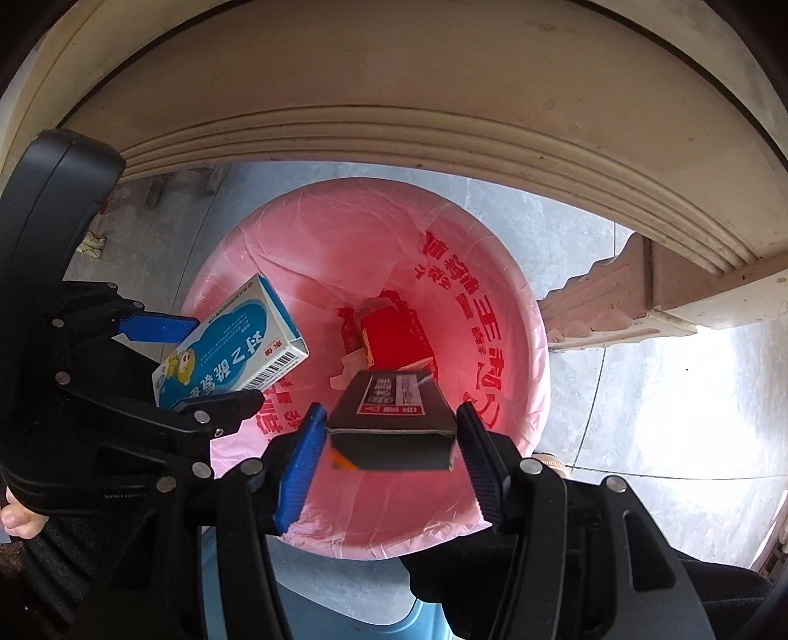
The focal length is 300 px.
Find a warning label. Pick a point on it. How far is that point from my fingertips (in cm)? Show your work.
Where the fingertips would meet: pixel (392, 416), depth ≈ 12.9 cm
Warning label: pixel (395, 394), depth ≈ 14.2 cm
Ahead = object depth - fingertip depth = 14.2 - 12.9 = 1.3 cm
Right of the fingertips ≈ 0.1 cm
Down from the fingertips ≈ -0.7 cm
Straight-line distance = √(ahead² + right² + down²) = √(1.3² + 0.1² + (-0.7)²) = 1.5 cm
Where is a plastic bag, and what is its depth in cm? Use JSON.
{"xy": [332, 245], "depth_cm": 24.9}
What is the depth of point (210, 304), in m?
0.204
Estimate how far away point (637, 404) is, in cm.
38.4
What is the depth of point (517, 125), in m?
0.064
